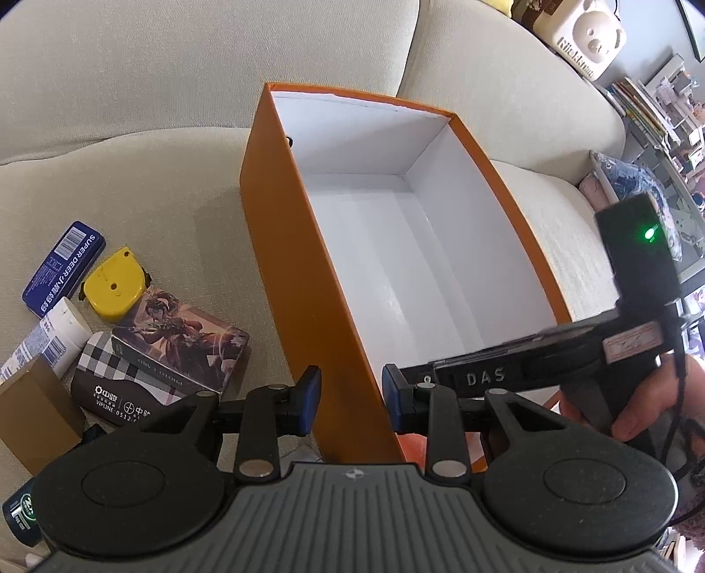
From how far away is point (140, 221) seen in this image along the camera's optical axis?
0.797 feet

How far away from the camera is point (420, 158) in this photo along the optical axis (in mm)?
356

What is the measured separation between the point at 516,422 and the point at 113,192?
0.349 m

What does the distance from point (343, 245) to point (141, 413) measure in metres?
0.224

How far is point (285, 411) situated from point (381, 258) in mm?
240

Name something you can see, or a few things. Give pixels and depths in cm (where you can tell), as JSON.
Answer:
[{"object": "illustrated card box", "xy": [185, 337], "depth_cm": 19.2}, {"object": "open orange box", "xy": [299, 273], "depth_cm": 18.6}, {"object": "yellow tape measure", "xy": [115, 284], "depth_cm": 19.8}, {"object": "white tube", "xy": [53, 339]}, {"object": "plaid black case", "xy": [110, 383], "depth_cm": 16.9}, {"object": "blue tin", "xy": [63, 269]}]

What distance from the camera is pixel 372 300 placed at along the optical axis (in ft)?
0.959

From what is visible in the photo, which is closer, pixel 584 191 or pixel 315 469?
pixel 315 469

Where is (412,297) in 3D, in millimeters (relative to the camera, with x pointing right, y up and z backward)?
(56, 2, -312)

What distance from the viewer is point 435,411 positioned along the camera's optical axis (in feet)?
0.279

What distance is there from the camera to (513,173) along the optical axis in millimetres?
554

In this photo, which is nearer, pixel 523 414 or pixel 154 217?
pixel 523 414

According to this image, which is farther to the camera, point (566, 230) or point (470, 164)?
point (566, 230)

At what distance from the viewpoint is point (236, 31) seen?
0.901 ft

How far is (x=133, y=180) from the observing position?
25.7 centimetres

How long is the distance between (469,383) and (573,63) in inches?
31.28

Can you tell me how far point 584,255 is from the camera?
511 millimetres

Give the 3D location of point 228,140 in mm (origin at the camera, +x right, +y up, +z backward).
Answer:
(-143, 180, -324)
